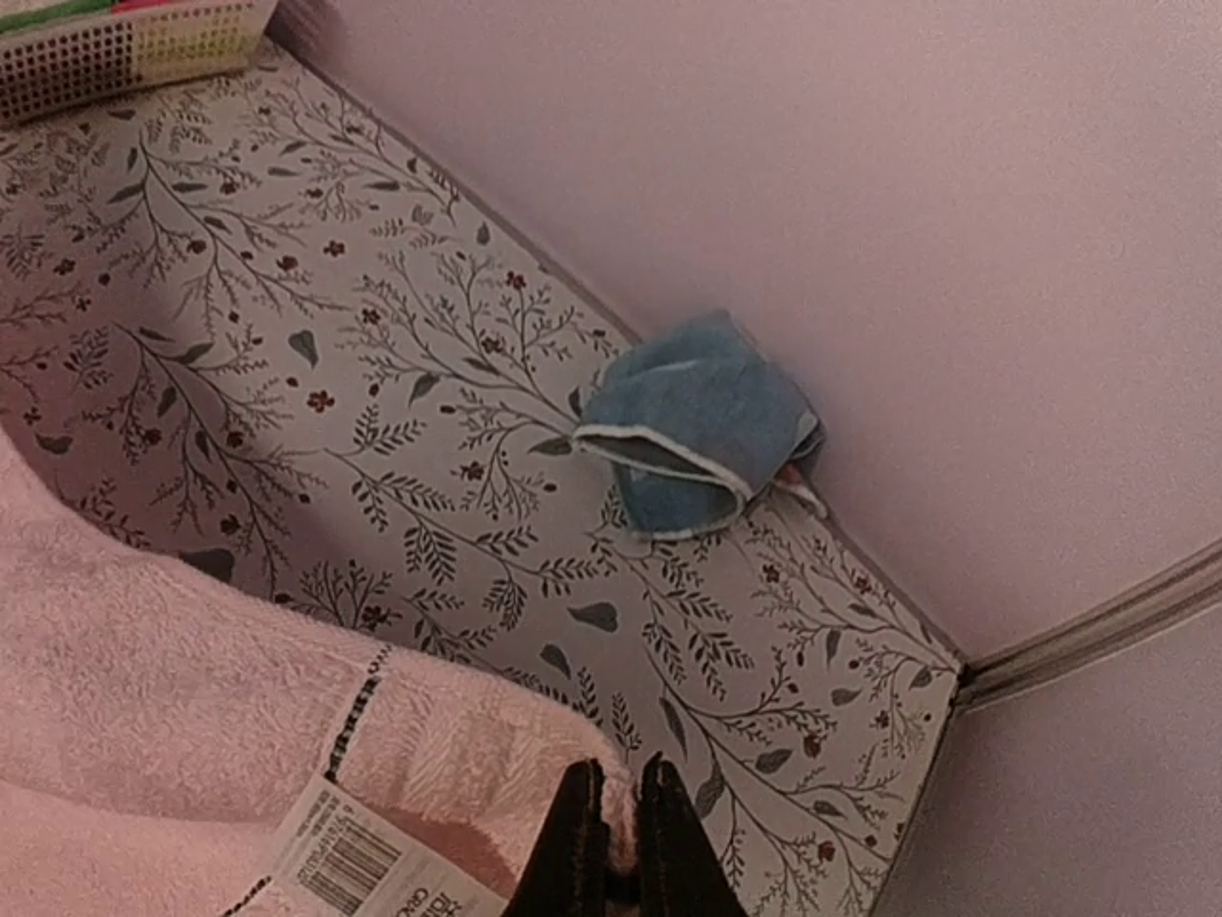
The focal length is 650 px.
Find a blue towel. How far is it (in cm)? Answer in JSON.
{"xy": [697, 421], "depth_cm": 41.4}
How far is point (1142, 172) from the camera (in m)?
0.26
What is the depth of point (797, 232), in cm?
41.9
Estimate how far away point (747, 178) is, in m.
0.42
